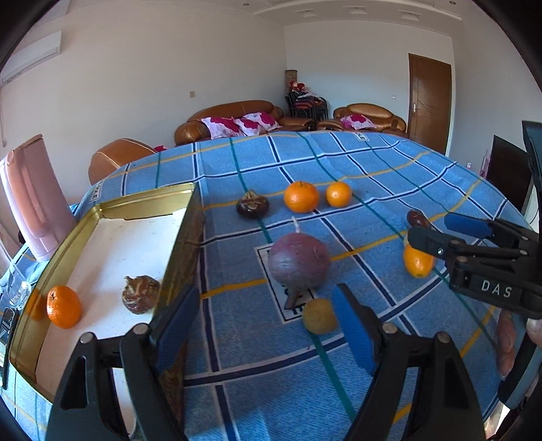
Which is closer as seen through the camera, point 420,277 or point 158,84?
point 420,277

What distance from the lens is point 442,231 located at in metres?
0.215

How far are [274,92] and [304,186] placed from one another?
4152 mm

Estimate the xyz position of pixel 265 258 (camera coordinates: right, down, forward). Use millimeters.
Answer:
(1, 27, 210)

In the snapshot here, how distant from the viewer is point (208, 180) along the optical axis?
0.338 meters

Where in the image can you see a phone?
(8, 322)

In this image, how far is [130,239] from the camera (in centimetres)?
24.3

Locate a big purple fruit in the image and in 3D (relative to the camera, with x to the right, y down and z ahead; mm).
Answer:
[299,263], at (25, 23, 149)

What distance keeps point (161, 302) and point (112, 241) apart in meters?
0.200

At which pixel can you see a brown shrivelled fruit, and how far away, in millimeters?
(140, 293), 147 millimeters

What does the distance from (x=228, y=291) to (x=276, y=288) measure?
4.2 cm

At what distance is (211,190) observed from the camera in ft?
1.060

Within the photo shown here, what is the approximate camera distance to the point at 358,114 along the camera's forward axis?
9.436 feet

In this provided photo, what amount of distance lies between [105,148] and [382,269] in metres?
1.576

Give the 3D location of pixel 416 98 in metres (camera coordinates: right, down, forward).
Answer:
(2.821, -2.479, 2.451)

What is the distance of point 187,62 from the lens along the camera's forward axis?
194.0 cm

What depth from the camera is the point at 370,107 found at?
279.7 centimetres

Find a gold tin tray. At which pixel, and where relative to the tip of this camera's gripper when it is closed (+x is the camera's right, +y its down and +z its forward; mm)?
[190,217], offset (-79, -50, 80)

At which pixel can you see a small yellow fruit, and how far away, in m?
(318, 315), 0.133 m

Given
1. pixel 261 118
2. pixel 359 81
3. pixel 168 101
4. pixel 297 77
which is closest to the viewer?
pixel 168 101

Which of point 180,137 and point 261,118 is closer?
point 180,137

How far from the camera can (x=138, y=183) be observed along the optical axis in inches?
13.26
